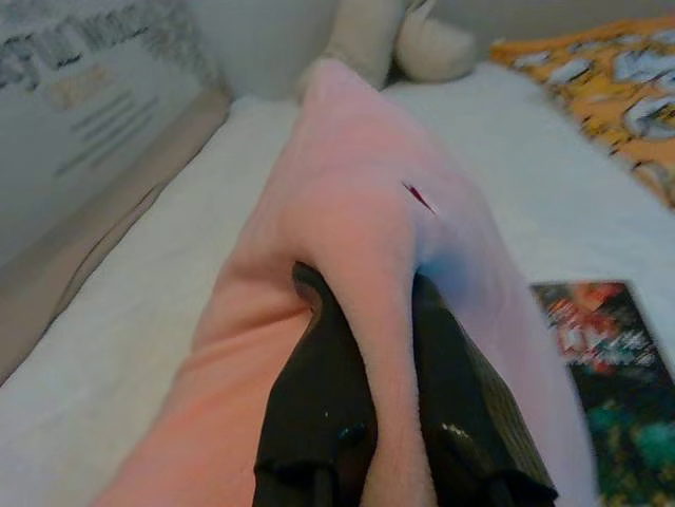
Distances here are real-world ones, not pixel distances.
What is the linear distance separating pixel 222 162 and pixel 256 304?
834mm

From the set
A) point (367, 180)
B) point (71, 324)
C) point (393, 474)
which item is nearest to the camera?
point (393, 474)

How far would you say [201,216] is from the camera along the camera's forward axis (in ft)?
2.320

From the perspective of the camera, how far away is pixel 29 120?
0.624 metres

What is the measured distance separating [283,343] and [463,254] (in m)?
0.055

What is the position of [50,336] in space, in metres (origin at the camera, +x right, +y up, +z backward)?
(-0.347, -0.097, -0.509)

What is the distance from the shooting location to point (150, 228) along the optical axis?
0.703 metres

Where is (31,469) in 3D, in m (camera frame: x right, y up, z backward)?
(-0.262, -0.182, -0.362)

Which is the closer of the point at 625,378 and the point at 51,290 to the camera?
the point at 625,378

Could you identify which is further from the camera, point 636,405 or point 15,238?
point 15,238

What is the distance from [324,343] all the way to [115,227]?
736 mm

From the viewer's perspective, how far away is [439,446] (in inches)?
2.19

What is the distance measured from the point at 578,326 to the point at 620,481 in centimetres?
12.6

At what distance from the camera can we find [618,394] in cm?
31.1

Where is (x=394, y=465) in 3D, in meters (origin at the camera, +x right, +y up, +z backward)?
(0.007, -0.028, -0.057)

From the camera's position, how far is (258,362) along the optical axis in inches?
4.24

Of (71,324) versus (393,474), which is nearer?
(393,474)

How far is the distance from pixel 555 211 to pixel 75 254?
2.189ft

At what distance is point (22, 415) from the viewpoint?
41.3cm

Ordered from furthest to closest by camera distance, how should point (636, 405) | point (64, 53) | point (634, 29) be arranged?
point (634, 29), point (64, 53), point (636, 405)

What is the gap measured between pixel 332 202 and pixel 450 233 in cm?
4.1

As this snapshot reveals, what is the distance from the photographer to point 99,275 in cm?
60.9

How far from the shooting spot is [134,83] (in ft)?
2.885
